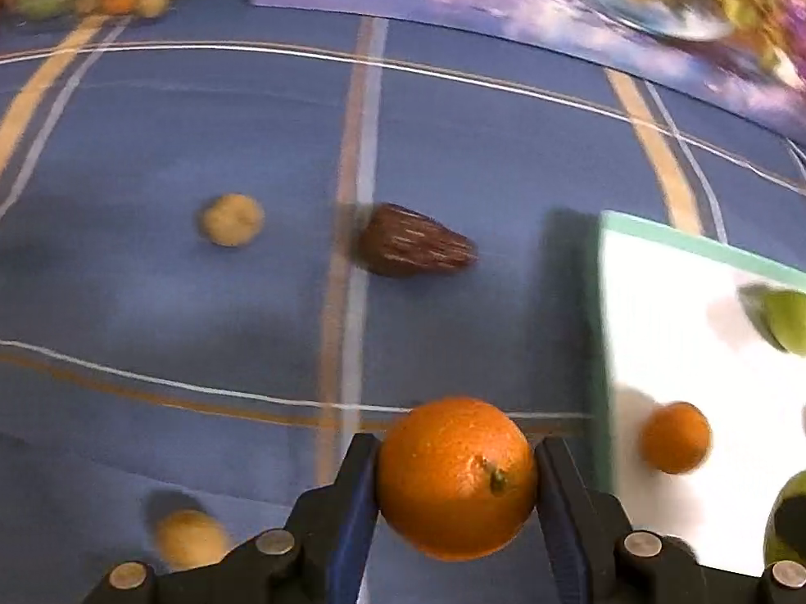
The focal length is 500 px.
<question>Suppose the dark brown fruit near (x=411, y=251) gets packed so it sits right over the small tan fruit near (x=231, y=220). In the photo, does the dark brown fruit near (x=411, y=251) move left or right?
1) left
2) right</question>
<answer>1</answer>
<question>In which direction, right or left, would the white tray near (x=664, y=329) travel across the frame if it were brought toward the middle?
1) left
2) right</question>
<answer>1</answer>
